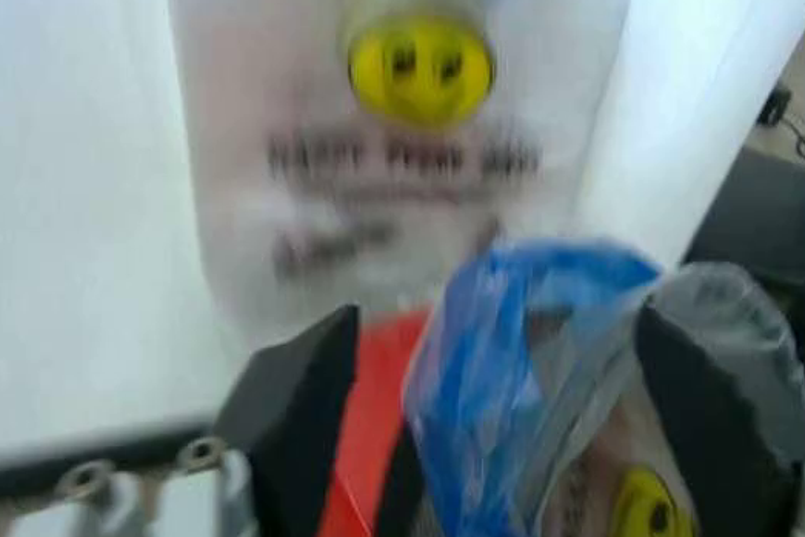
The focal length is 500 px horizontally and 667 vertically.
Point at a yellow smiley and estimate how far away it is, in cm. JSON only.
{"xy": [419, 66], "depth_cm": 35.0}
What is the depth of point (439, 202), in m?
0.422
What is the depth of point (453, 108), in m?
0.377
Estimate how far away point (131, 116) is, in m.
0.333
